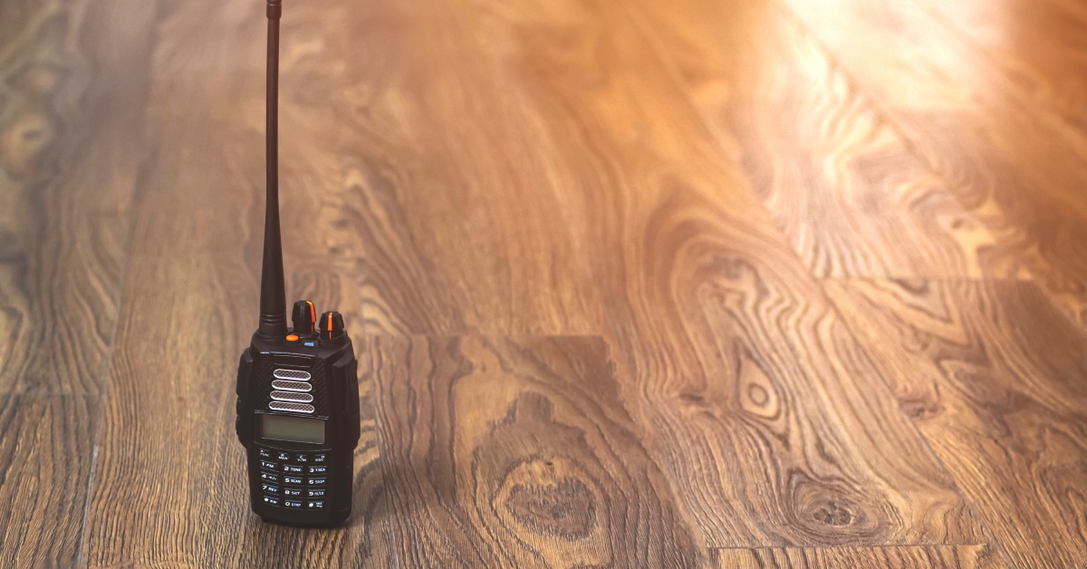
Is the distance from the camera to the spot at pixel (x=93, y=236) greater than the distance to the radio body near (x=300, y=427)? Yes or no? Yes.
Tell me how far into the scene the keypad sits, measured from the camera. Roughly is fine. 116 cm.
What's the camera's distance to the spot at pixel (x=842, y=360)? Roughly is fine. 145 cm.
